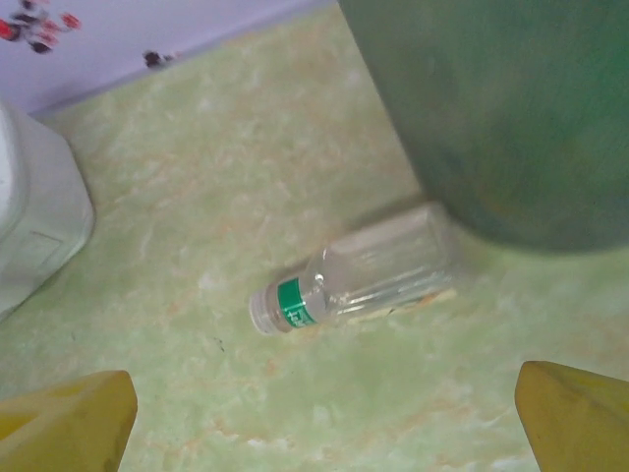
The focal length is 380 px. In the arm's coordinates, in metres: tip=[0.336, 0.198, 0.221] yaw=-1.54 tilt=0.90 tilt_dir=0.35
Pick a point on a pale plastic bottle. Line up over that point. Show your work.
Pale plastic bottle: pixel (400, 261)
Going straight down, the gripper lands at: (432, 394)
Error right in the picture ≈ -0.002 m
Error up in the picture ≈ 0.078 m
Picture right, in the arm's axes = (cos(yaw), sin(yaw)) = (cos(-1.54), sin(-1.54)) = (0.031, -1.000)
Picture up, in the arm's axes = (-sin(yaw), cos(yaw)) = (1.000, 0.031)
Move = error right × picture right + error up × picture up = -0.002 × (0.031, -1.000) + 0.078 × (1.000, 0.031) = (0.078, 0.004) m
Goal = tip + move = (0.336, 0.198) + (0.078, 0.004) = (0.414, 0.202) m
Length of the move = √(0.078² + 0.004²) = 0.078 m
Lined up already (within 0.02 m)? 0.078 ≥ 0.02, so no
